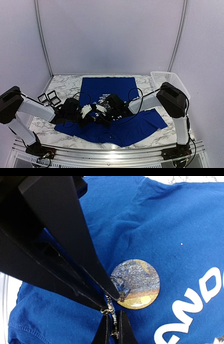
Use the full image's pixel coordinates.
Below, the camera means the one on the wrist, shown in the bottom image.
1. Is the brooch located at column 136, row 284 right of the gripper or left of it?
Right.
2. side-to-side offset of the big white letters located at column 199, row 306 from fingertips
77 millimetres right.
